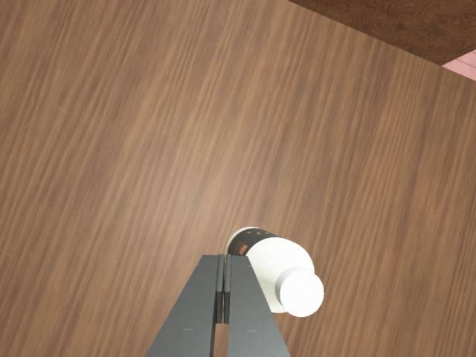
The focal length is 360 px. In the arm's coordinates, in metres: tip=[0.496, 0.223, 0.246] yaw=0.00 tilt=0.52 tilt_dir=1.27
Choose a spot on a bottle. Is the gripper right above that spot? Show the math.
Bottle: pixel (280, 271)
Where the gripper would land: (193, 221)
Gap right in the image ≈ 0.054 m
Gap up in the image ≈ -0.023 m
Image right, in the arm's axes = (cos(yaw), sin(yaw)) = (cos(0.00), sin(0.00)) = (1.000, 0.000)
Image up, in the arm's axes = (-sin(yaw), cos(yaw)) = (0.000, 1.000)
Move = gap right · image right + gap up · image up = 0.054 · (1.000, 0.000) + (-0.023) · (0.000, 1.000) = (0.054, -0.023) m
Target = tip + move = (0.496, 0.223) + (0.054, -0.023) = (0.550, 0.200) m
Distance to move = √(0.054² + (-0.023)²) = 0.059 m
Lined up (within 0.02 m)? 0.059 ≥ 0.02, so no
